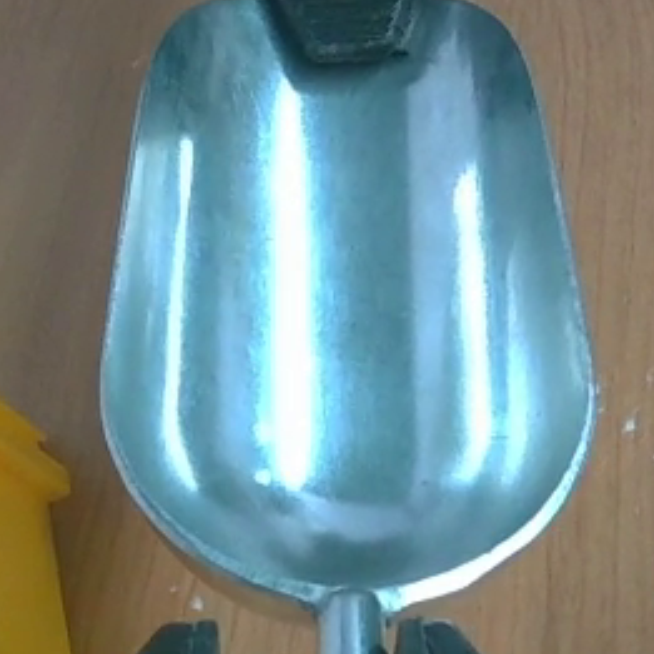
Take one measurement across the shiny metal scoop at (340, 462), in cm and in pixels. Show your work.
True span ~ 5.7 cm
Edge pixels: (116, 462), (582, 462)
Span in pixels = 582 - 116 = 466 px
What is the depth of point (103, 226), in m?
0.38
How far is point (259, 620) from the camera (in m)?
0.30
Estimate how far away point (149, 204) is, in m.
0.15
